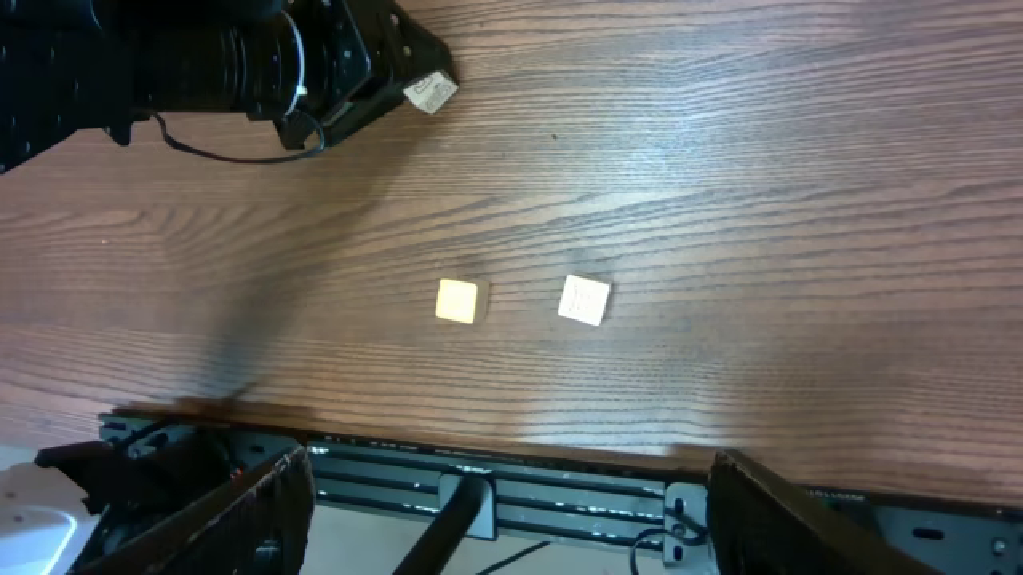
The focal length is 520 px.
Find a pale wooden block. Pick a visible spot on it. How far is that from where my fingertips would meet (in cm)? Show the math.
Where the fingertips would meet: pixel (505, 475), depth ≈ 9.5 cm
Pale wooden block: pixel (464, 294), depth ≈ 38.5 cm
Forward = object depth - fingertip depth = 38.5 - 9.5 = 29.0 cm
Right of the fingertips ≈ -3.1 cm
Down from the fingertips ≈ -2.8 cm
Total distance = √(forward² + right² + down²) = √(29.0² + (-3.1)² + (-2.8)²) = 29.3 cm
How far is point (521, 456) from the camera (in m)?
0.41
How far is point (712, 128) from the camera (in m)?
0.35
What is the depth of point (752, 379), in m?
0.36
